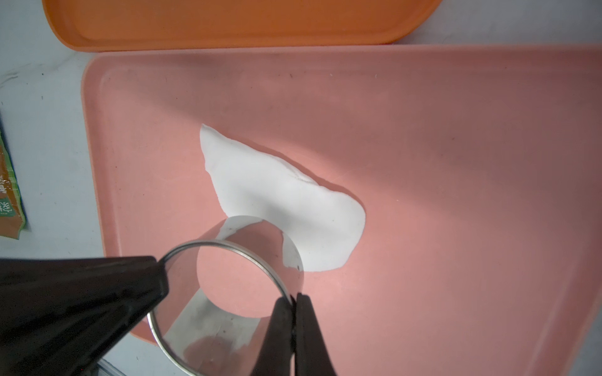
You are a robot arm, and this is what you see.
[request] Depth estimate for the spot at column 96, row 231, please.
[reply] About 236 millimetres.
[request] Please determine whether the spot at column 420, row 270 is closer to the camera than the spot at column 85, row 36.
[reply] Yes.
[request] Please compute the straight-line distance between the spot at column 375, row 65 and the spot at column 223, row 120.
[reply] About 117 millimetres.
[request] I'd like to know the distance between the spot at column 85, row 36 and the spot at column 326, row 109.
[reply] About 225 millimetres.
